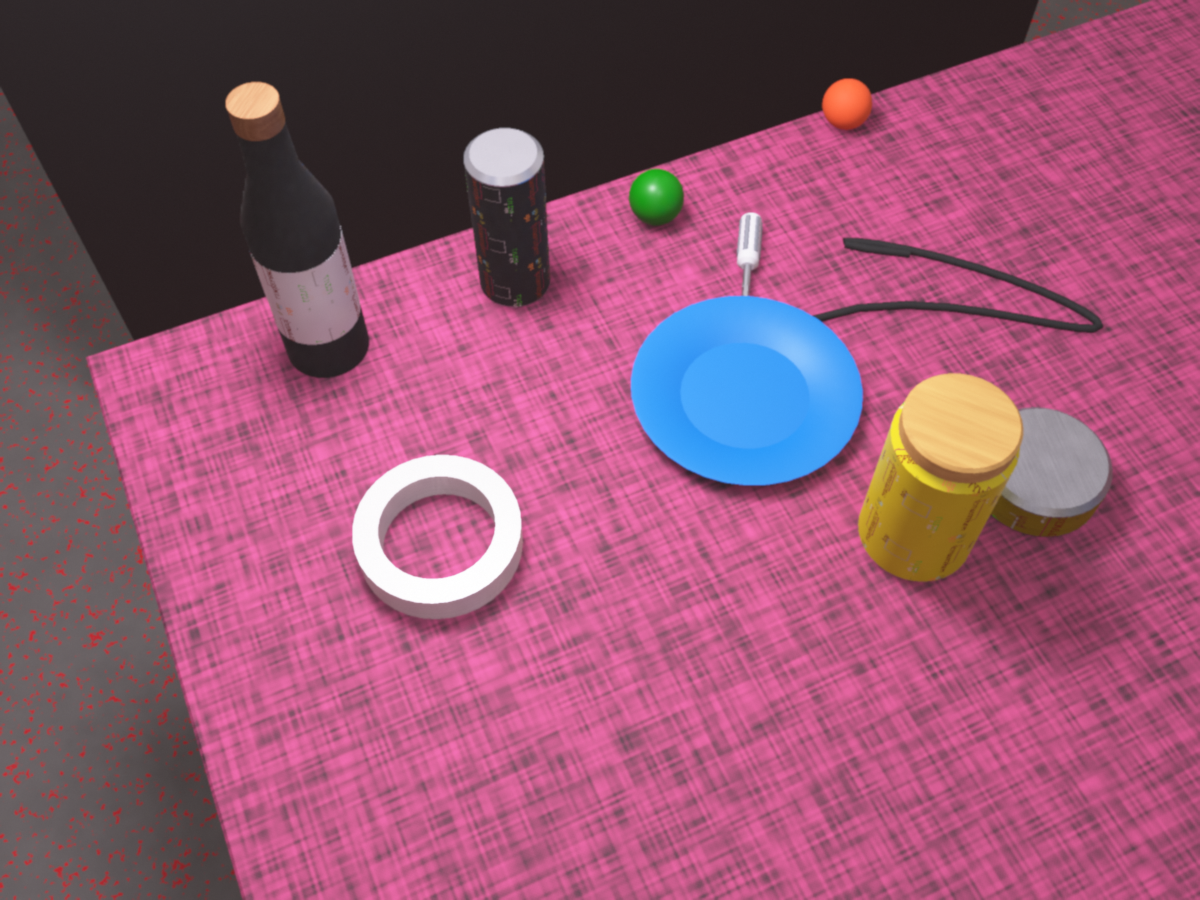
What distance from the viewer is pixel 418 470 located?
82.1 centimetres

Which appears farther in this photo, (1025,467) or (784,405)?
(784,405)

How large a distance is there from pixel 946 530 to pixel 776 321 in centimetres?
23.0

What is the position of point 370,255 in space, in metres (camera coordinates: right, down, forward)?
(-0.269, -0.228, 1.456)

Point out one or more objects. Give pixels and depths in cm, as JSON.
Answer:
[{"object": "jar", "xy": [939, 476], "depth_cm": 69.9}, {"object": "screwdriver", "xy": [749, 247], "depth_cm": 93.4}]

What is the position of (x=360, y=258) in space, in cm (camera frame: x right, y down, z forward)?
(-28.0, -22.4, 145.3)

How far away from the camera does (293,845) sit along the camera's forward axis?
28.14 inches

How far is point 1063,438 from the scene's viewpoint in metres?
0.820

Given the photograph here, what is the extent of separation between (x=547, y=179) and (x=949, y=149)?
1.934ft

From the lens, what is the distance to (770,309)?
2.974ft

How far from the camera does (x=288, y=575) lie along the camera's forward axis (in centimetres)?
80.7

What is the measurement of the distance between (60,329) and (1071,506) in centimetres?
138.3

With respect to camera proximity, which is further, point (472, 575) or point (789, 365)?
point (789, 365)

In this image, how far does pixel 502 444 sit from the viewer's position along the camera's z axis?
0.860m

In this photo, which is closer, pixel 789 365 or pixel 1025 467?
pixel 1025 467

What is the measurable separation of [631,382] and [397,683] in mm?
263

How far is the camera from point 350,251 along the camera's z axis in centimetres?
143.7

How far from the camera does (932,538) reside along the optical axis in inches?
29.47
